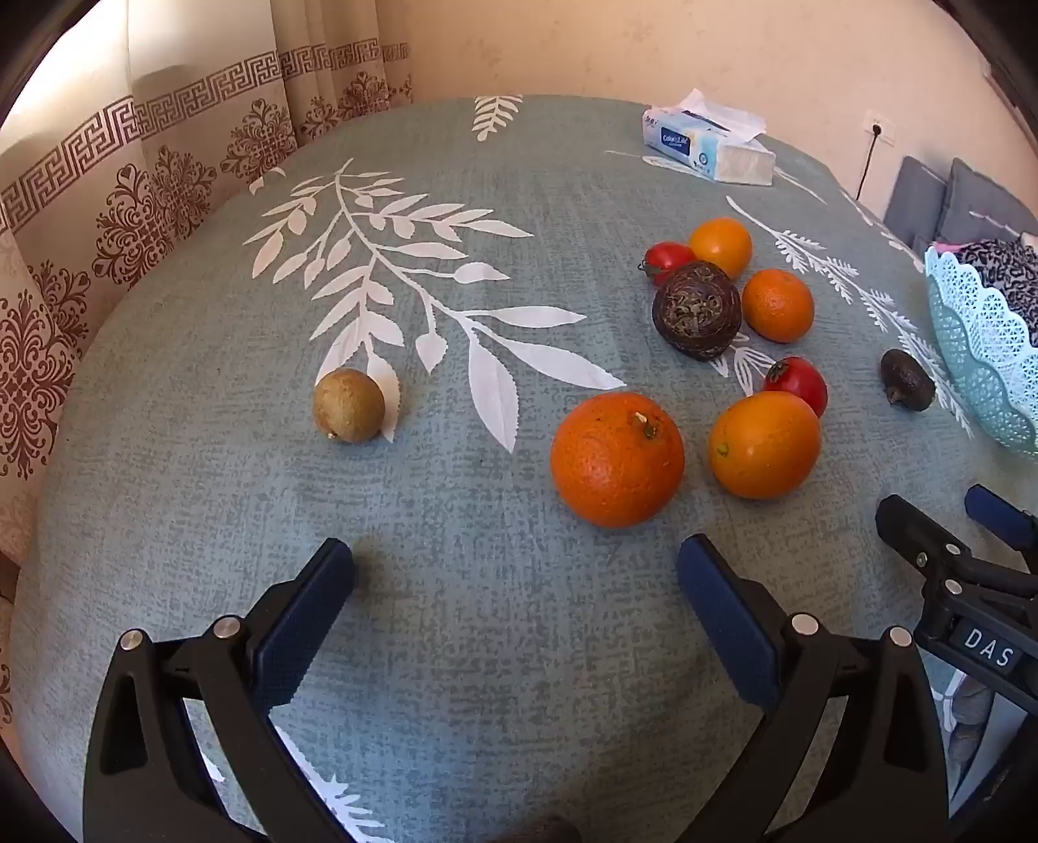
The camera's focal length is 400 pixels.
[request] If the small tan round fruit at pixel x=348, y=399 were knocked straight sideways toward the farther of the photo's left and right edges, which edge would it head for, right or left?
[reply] right
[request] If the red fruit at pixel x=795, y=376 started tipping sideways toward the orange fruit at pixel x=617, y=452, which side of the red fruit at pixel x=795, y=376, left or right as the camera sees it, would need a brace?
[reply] left
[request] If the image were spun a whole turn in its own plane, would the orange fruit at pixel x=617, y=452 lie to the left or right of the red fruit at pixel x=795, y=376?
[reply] left
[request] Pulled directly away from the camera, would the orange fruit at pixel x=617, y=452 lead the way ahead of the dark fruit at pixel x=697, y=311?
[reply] no
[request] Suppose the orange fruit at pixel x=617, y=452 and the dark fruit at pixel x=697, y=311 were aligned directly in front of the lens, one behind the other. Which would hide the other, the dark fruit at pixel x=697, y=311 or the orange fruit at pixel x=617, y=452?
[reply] the orange fruit
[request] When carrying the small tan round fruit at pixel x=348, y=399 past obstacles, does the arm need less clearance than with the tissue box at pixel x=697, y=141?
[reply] yes
